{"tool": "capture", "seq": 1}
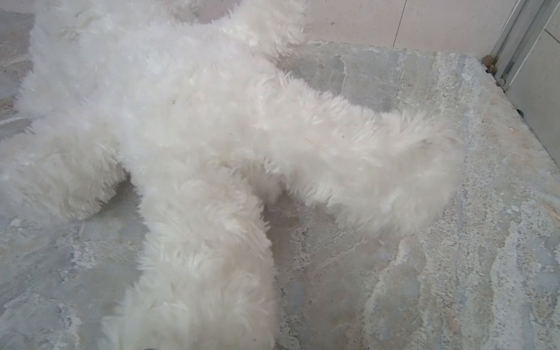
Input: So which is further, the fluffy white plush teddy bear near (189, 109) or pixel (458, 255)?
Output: pixel (458, 255)
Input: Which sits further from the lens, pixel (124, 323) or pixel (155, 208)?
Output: pixel (155, 208)
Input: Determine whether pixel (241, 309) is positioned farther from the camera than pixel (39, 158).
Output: no
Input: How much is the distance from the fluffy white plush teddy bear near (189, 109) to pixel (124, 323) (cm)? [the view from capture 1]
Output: roughly 10.1 cm
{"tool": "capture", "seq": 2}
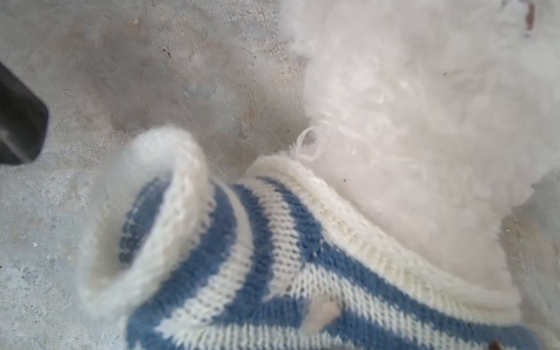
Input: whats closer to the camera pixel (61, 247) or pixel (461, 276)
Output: pixel (461, 276)
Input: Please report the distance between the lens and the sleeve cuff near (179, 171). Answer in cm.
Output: roughly 8.3 cm
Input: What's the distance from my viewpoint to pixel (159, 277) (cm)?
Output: roughly 8.0 cm
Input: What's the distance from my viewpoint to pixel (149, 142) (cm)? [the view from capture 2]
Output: roughly 8.8 cm
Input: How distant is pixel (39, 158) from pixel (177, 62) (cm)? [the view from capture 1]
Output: roughly 8.4 cm
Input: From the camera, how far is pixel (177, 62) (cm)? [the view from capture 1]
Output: roughly 19.7 cm
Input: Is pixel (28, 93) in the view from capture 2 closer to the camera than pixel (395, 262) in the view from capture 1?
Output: yes
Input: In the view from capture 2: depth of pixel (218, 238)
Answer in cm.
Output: roughly 8.4 cm
